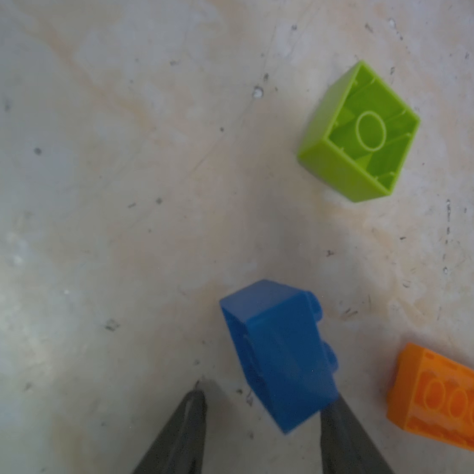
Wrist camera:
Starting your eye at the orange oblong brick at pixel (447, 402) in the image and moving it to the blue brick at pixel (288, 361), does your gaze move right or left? left
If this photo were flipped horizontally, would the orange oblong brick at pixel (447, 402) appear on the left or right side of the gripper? left
